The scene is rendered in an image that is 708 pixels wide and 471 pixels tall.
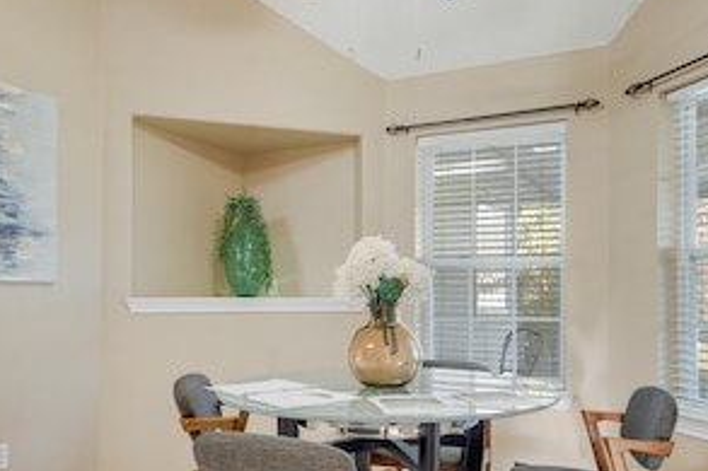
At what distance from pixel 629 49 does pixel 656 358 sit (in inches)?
62.4

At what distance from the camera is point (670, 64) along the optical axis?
9.24 ft

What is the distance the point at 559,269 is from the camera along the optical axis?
338 centimetres

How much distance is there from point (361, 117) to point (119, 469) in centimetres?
250

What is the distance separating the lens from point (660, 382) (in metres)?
2.75

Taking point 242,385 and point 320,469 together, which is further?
point 242,385

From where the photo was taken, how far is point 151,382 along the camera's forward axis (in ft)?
10.7

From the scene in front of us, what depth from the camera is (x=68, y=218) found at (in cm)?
311

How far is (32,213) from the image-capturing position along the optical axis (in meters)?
2.93

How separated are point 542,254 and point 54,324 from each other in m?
2.67

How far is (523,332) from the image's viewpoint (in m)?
3.45

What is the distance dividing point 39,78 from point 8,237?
80 cm

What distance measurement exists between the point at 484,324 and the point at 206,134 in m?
2.09

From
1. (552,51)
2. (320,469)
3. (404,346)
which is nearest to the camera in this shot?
(320,469)

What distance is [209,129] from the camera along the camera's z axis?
12.1 feet

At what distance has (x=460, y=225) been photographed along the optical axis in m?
3.70

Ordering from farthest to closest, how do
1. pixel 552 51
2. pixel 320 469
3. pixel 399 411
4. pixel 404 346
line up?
1. pixel 552 51
2. pixel 404 346
3. pixel 399 411
4. pixel 320 469

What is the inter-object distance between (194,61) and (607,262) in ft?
8.37

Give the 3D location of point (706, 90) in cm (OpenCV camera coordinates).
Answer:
(162, -65, 272)

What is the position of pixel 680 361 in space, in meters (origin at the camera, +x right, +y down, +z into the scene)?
(1.59, 0.62, 2.75)

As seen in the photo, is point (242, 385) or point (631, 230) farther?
point (631, 230)

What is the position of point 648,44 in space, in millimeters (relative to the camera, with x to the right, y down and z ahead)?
(1466, -923, 2968)
